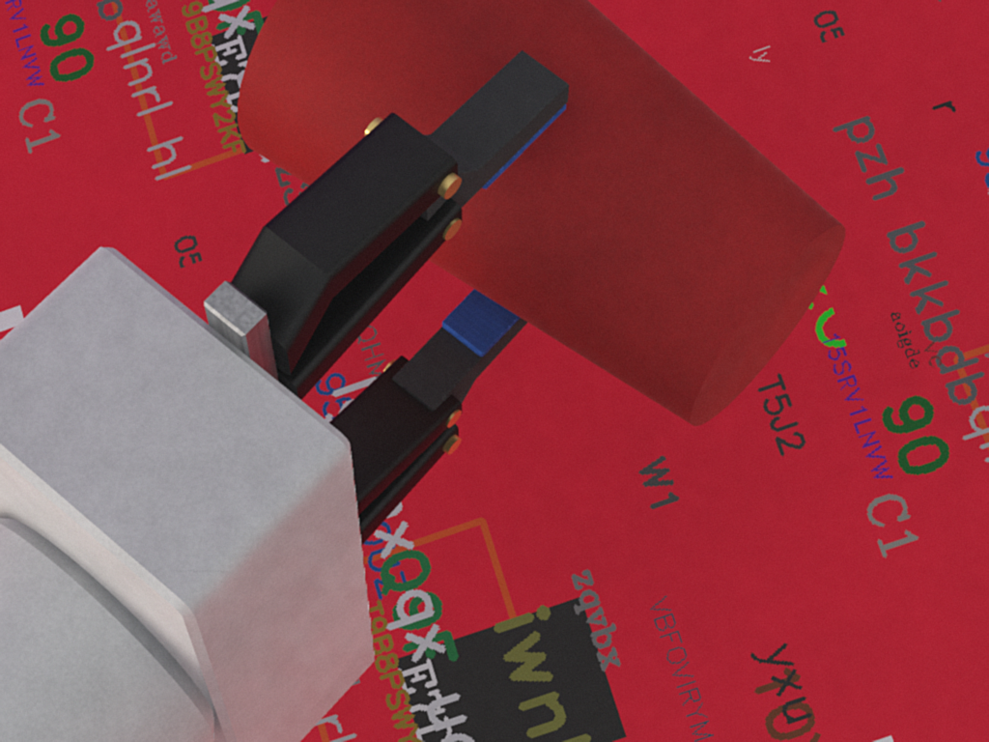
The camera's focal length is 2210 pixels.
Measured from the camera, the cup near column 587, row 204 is 42.0 centimetres away.
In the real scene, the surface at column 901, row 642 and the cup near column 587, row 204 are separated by 16.6 centimetres, point to point.
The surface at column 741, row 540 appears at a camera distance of 54.1 centimetres.
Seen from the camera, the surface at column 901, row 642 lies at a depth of 52.9 centimetres.
